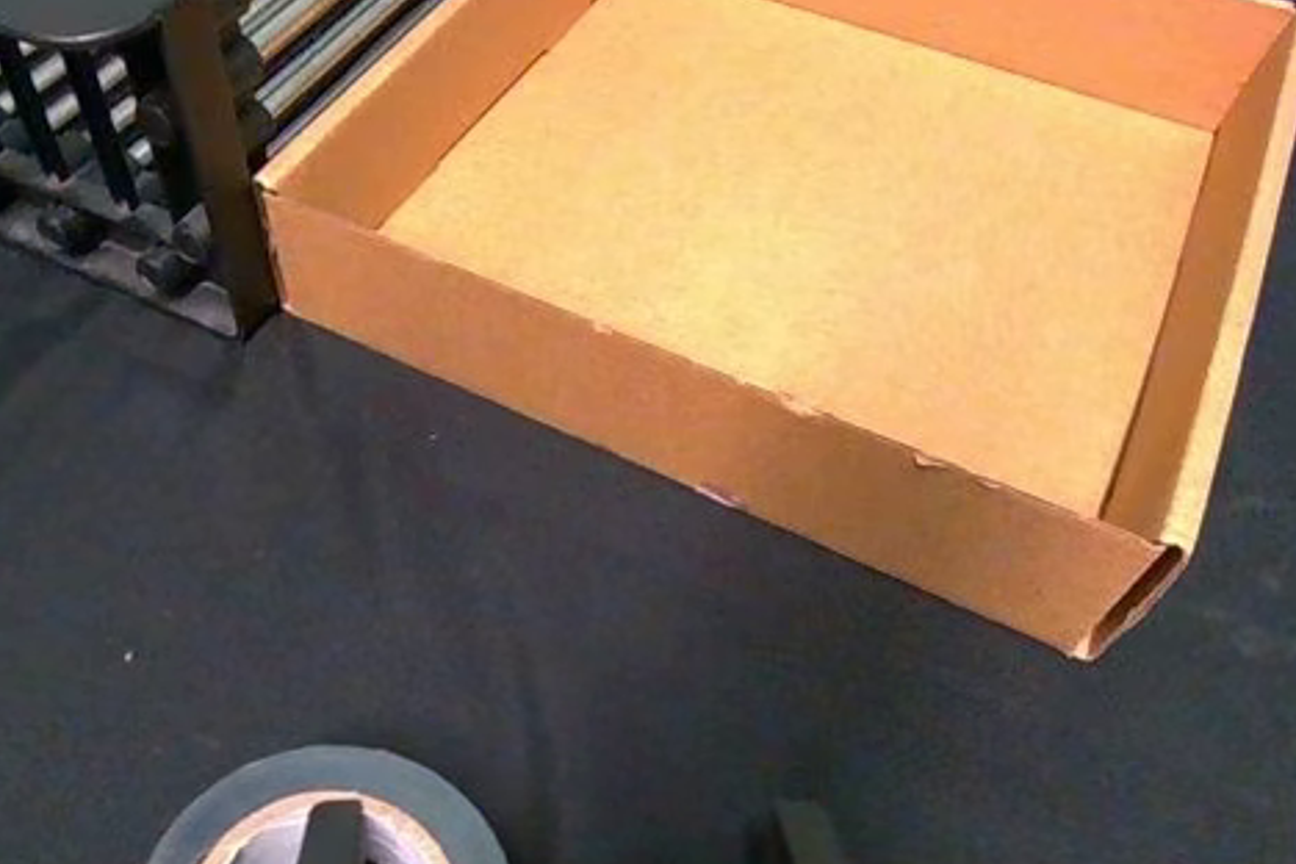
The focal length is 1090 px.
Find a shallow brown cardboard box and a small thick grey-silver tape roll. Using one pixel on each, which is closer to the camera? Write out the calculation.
Shallow brown cardboard box: pixel (846, 206), depth ~ 29.5 cm
Small thick grey-silver tape roll: pixel (236, 840), depth ~ 18.2 cm
Compare the depths: 18.2 < 29.5
Answer: small thick grey-silver tape roll
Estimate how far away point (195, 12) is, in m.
0.204
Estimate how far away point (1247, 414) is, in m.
0.252
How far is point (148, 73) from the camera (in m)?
0.210
